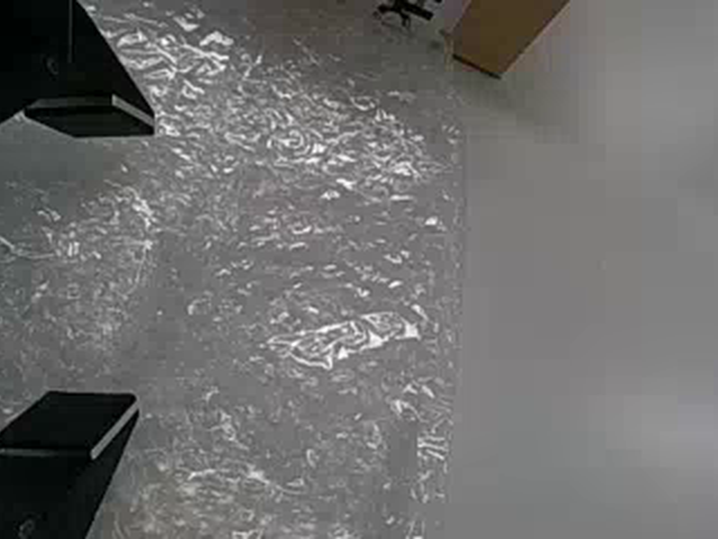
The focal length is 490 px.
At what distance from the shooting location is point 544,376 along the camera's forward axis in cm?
22.5

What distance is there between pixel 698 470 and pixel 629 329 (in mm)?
76

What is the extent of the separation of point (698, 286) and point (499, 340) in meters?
0.162

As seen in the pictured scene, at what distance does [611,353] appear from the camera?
0.247 metres

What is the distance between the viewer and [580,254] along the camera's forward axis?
26.5cm

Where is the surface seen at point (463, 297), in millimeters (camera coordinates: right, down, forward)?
(48, 13, 223)

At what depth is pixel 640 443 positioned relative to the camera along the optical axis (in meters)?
0.232

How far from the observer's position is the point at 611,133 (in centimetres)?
31.7

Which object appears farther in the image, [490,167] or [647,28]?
[647,28]

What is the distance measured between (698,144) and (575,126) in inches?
4.82

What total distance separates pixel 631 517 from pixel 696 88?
13.36 inches

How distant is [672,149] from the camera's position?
337 millimetres

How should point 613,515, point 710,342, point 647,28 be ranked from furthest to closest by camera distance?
point 647,28 → point 710,342 → point 613,515

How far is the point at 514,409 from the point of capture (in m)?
0.212

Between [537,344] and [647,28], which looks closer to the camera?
[537,344]

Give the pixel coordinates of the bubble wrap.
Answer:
(337, 254)

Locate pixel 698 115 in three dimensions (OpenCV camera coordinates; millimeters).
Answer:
(263, -119, 366)

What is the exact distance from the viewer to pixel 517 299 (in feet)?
0.774
